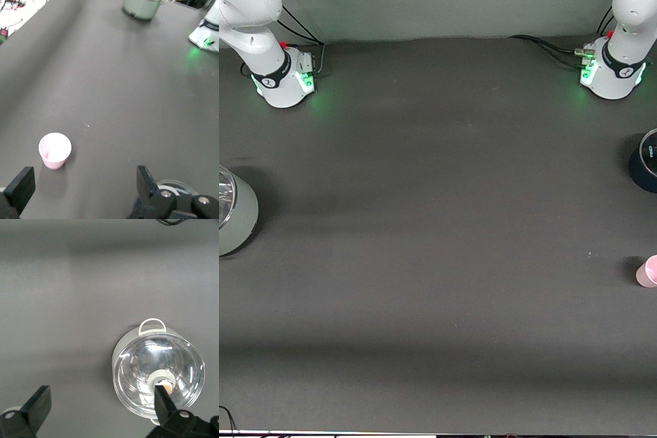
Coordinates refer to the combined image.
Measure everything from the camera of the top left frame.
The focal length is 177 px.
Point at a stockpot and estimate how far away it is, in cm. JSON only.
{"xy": [142, 8], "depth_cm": 112.5}
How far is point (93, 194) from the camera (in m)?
0.459
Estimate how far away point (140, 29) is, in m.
1.109
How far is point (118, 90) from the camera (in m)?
0.721
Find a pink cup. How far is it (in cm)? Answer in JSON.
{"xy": [54, 149], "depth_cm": 48.0}
